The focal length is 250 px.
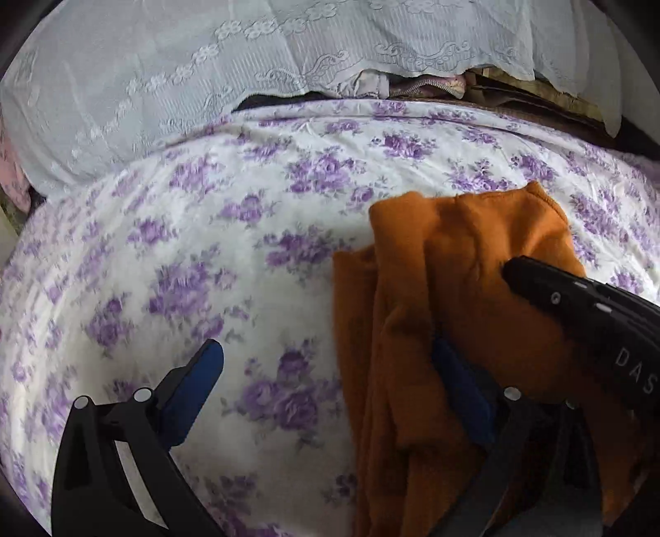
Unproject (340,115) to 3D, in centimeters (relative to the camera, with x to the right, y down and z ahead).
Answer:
(1.7, -19.8, 27.8)

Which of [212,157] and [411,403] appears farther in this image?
[212,157]

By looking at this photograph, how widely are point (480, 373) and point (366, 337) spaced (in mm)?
57

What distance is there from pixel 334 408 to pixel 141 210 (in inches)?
10.96

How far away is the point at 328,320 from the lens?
14.2 cm

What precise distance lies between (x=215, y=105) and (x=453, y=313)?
1.709 feet

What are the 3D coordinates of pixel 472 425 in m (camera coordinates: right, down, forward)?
(0.048, 0.051, 0.063)

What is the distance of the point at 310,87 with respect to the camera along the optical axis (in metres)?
0.373

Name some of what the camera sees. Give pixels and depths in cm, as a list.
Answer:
- garment (474, 231): 11.5 cm

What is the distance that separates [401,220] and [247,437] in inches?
5.28

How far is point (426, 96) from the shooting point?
1.202 ft

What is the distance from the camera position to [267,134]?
28.5cm

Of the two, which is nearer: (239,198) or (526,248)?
(526,248)

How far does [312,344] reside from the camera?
0.133m

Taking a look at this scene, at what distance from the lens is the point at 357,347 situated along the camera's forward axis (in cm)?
11.8

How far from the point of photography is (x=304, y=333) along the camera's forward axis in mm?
138

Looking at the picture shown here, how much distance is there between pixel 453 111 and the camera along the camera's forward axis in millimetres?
236

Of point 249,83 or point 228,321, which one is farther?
point 249,83
